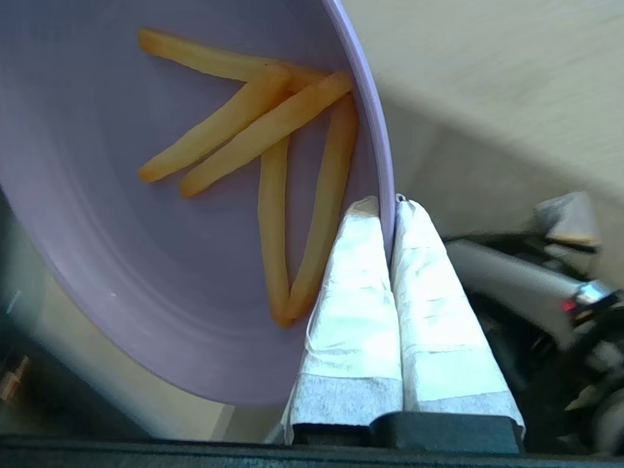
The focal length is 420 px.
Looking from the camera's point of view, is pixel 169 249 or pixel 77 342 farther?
pixel 77 342

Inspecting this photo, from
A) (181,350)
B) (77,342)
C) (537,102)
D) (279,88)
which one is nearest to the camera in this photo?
(279,88)

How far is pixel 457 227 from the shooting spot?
10.84 inches

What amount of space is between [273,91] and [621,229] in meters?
0.220

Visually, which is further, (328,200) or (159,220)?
(159,220)

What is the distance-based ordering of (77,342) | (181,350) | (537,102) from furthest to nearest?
(77,342) > (537,102) > (181,350)

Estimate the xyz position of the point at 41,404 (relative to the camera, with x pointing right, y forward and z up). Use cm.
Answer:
(-29.9, 48.2, -18.9)

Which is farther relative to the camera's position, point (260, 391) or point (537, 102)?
point (537, 102)

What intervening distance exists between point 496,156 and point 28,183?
25.1 cm

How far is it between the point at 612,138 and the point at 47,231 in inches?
11.79

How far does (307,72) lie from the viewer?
14.6cm

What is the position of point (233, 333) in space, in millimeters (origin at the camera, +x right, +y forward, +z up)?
(-35, 192, -45)

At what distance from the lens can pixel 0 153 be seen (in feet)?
0.621

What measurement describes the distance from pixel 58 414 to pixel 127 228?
1.268ft

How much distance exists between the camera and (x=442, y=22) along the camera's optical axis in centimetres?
24.8

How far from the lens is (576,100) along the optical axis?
229 mm

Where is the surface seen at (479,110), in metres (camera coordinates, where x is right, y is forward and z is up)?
(0.104, 0.251, 0.077)

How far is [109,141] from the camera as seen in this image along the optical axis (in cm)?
19.8

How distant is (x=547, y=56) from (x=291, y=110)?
17.8 centimetres

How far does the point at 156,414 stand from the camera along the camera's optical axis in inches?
16.72

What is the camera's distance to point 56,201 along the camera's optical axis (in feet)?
0.661

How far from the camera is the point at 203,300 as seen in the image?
0.201 m

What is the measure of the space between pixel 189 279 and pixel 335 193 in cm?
9.1
